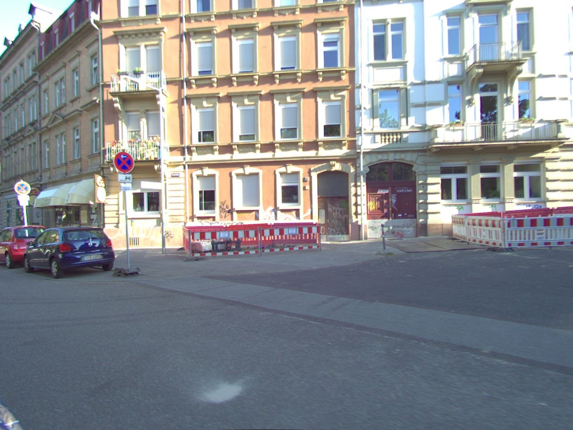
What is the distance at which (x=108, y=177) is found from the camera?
18.6m

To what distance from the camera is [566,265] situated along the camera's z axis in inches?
351

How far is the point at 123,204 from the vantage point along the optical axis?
731 inches

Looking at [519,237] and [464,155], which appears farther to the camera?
[464,155]

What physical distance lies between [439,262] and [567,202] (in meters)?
11.5

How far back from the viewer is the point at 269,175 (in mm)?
18328

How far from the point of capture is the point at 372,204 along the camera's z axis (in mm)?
18363

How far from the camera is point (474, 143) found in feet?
55.9

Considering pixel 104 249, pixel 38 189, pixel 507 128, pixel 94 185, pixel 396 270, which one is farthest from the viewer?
pixel 38 189

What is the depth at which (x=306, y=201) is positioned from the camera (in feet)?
59.8

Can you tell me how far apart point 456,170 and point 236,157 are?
39.6 ft

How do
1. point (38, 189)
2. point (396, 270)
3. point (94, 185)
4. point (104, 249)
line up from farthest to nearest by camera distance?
point (38, 189)
point (94, 185)
point (104, 249)
point (396, 270)

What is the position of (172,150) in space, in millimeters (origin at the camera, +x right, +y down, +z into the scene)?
(-6004, -3308, 18467)

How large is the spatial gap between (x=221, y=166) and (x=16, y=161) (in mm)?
22774

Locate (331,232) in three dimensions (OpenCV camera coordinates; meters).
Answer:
(2.27, 0.86, 18.46)

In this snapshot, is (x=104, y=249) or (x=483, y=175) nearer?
(x=104, y=249)

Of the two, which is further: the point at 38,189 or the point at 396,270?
the point at 38,189

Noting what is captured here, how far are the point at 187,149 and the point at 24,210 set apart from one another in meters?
18.6

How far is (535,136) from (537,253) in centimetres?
920

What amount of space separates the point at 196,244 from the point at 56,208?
579 inches

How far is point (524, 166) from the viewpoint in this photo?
19.3 meters

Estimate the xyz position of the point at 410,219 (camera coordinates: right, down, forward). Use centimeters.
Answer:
(616, 20, 1827)

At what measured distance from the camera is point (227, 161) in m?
18.3
